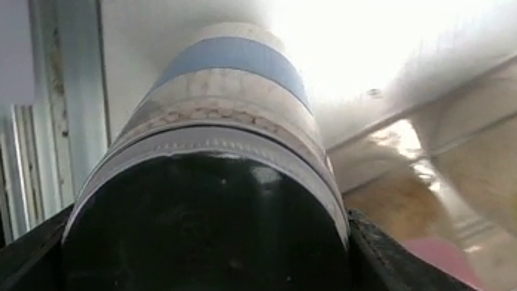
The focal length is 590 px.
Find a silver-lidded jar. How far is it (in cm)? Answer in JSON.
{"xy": [208, 281], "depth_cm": 10.9}
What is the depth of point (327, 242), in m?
0.109
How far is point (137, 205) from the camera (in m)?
0.105
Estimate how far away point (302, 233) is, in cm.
10.7
